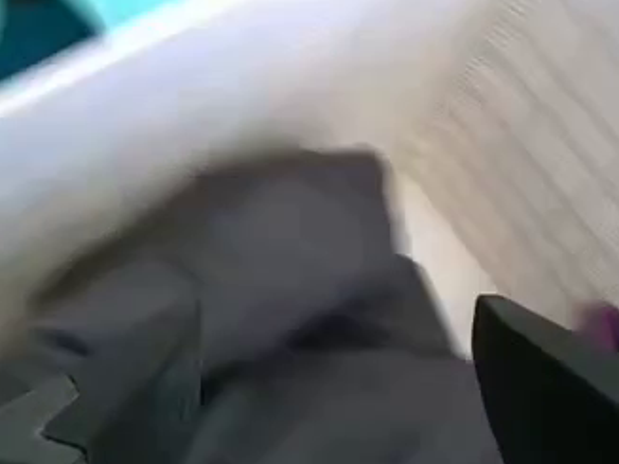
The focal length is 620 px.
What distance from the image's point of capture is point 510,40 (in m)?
0.27

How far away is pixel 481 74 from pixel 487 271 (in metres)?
0.13

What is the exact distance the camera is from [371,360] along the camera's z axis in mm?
244

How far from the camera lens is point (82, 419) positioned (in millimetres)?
62

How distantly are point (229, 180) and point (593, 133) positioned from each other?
0.16 meters

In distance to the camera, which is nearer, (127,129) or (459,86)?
(127,129)

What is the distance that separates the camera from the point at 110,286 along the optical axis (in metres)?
0.18

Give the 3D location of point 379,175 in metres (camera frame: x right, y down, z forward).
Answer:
(0.026, -0.022, 0.237)

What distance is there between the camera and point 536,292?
1.152 ft

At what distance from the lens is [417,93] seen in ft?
0.99

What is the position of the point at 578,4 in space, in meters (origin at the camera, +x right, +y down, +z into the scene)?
(0.102, -0.086, 0.235)

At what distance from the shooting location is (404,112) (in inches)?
12.45

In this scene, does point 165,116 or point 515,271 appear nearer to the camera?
point 165,116

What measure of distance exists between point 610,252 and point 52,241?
0.24m

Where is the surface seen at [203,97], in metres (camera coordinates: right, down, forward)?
(-0.034, -0.043, 0.192)

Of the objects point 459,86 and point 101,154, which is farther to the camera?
point 459,86

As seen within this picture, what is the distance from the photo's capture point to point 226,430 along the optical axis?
209 mm

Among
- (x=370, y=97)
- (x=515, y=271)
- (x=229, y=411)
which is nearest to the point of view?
(x=229, y=411)

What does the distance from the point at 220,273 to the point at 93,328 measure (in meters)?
0.04

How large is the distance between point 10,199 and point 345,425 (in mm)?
137

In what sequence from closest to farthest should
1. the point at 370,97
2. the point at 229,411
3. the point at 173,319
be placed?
1. the point at 173,319
2. the point at 229,411
3. the point at 370,97

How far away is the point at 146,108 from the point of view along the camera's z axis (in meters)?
0.18

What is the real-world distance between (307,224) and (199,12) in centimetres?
7.9
